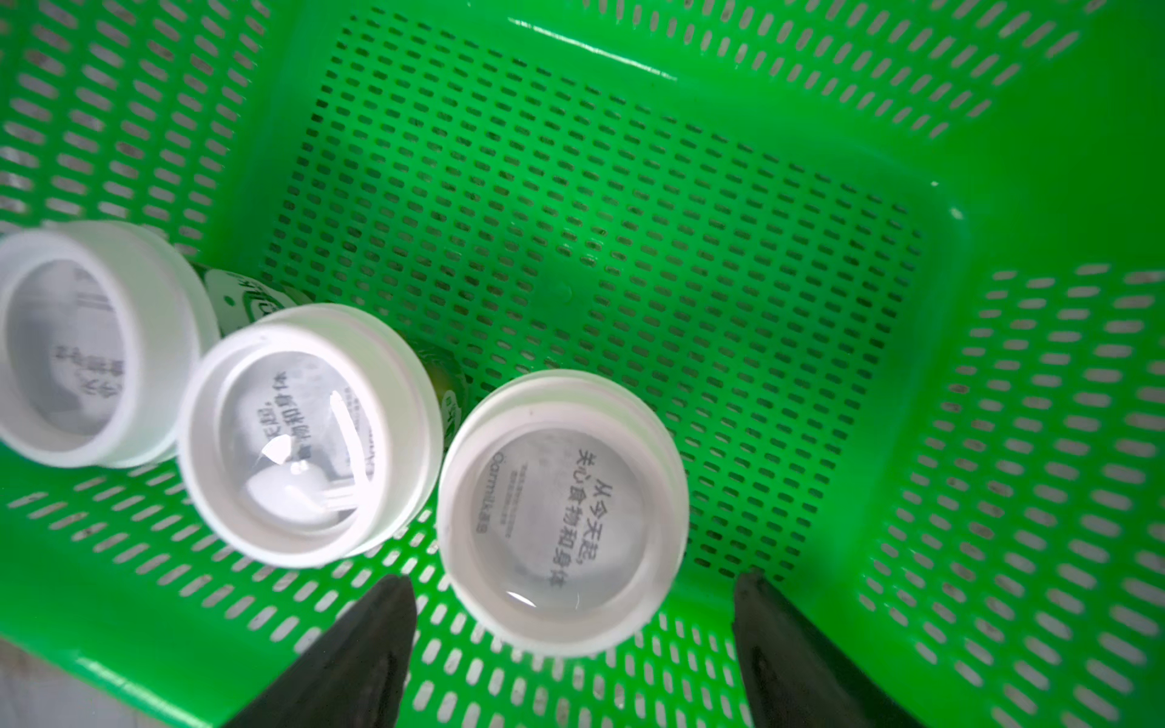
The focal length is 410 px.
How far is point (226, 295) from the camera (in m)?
0.139
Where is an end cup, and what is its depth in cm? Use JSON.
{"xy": [562, 510], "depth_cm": 11.5}
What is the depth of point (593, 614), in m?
0.109
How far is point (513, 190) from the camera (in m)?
0.181
